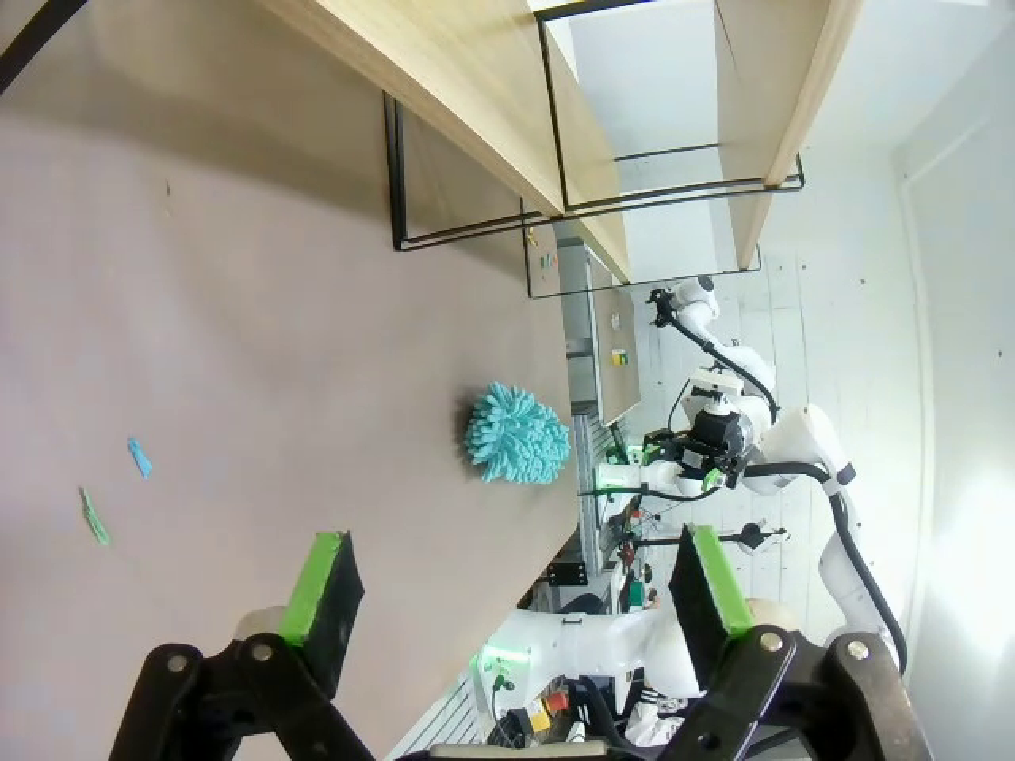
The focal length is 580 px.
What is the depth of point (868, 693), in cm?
7.5
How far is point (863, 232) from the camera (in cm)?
268.8
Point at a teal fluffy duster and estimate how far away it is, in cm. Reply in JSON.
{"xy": [516, 436], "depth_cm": 65.9}
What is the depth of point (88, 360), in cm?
22.2
